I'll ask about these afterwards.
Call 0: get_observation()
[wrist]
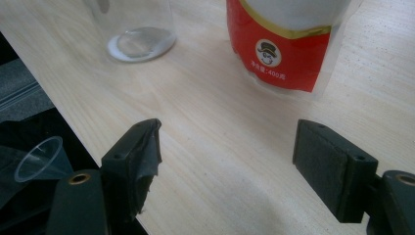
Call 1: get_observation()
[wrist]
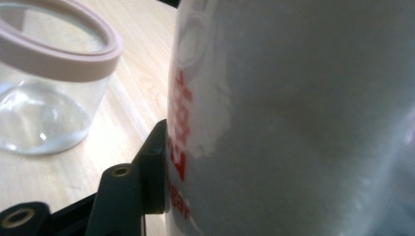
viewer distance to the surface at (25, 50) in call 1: 10.7 centimetres
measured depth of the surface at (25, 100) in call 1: 13.4 centimetres
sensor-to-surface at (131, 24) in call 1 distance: 38.1 centimetres
